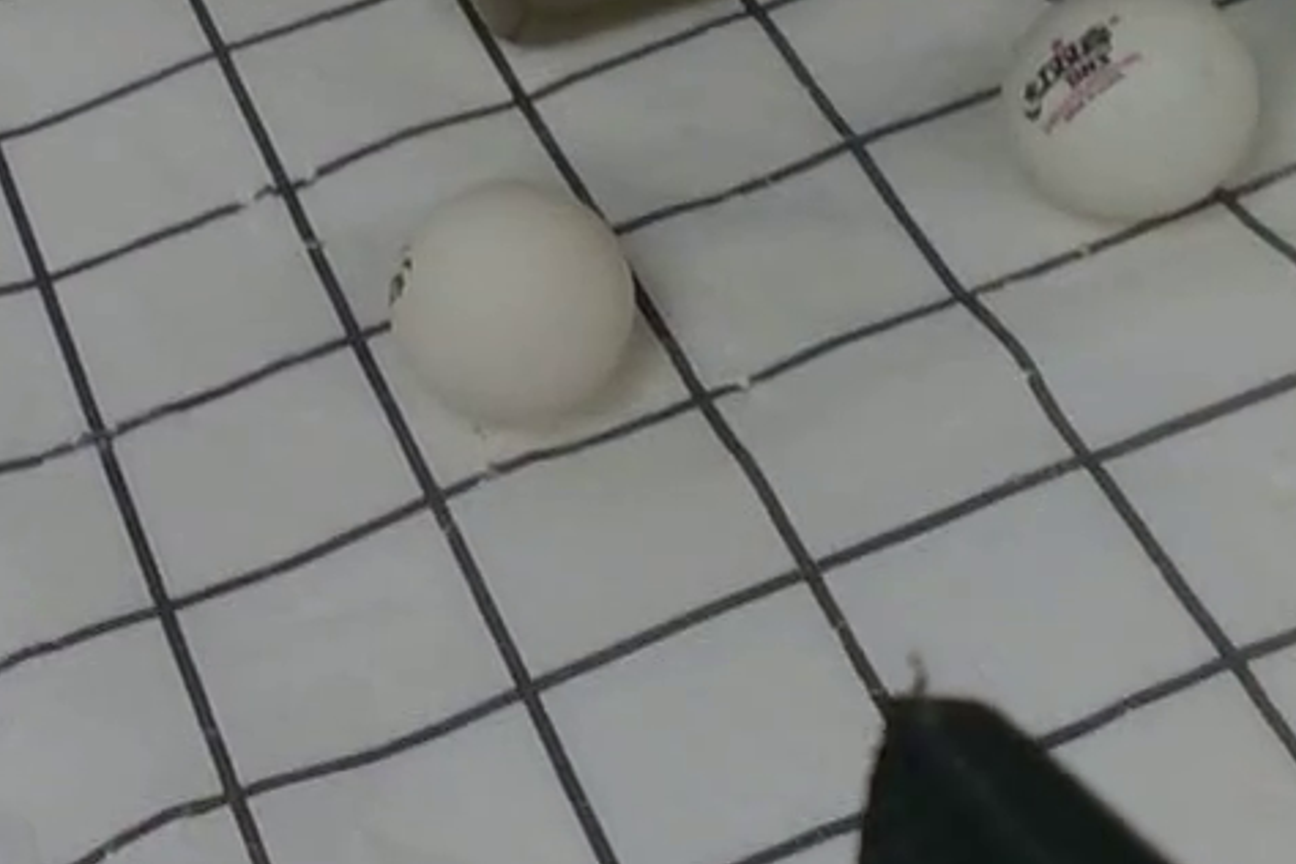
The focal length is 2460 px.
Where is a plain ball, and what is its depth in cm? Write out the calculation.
Location: (512, 299)
Edge pixels: (429, 218), (601, 390)
Size in pixels = sqrt((601 - 429)^2 + (390 - 218)^2) = 243 px
Physical size ≈ 3.9 cm
Depth = focal length * physical size / size in pixels = 2460 * 3.9 / 243 = 39.5 cm
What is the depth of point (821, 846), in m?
0.357
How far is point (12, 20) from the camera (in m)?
0.494
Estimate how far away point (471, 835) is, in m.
0.366
